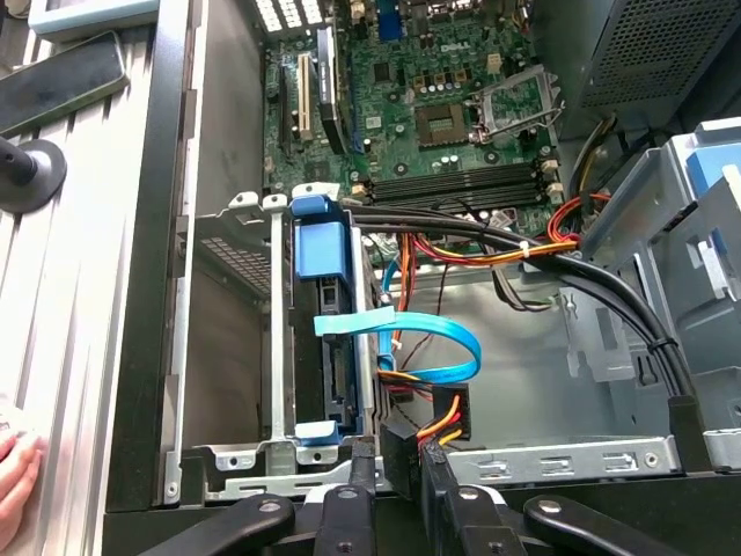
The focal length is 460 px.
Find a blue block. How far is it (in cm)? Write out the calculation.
Location: (320, 242)
Edge pixels: (295, 253), (346, 253)
Size in pixels = 346 − 295 = 51 px
Actual size ≈ 2.4 cm
Distance = focal length × actual size ÷ size in pixels = 460 × 2.4 ÷ 51 = 21.6 cm
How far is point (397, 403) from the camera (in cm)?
32.1
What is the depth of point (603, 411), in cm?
32.0
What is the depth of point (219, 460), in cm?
19.1
